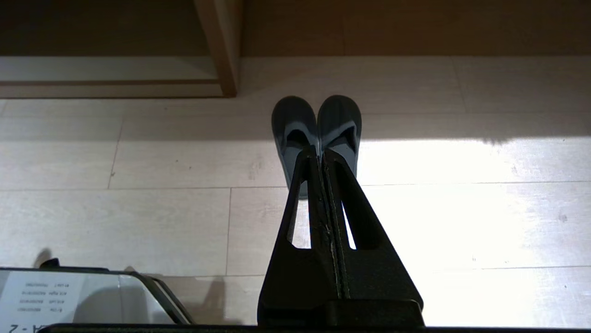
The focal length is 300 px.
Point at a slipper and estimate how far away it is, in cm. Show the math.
Pixel: (292, 118)
Edge pixels: (276, 144), (317, 134)
Size in pixels = √((317 - 276)² + (144 - 134)²) = 42 px
Real size ≈ 10.5 cm
Distance = focal length × real size / size in pixels = 300 × 10.5 / 42 = 75.0 cm
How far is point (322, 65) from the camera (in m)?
0.852
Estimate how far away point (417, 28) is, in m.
0.909
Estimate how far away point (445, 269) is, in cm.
65.7
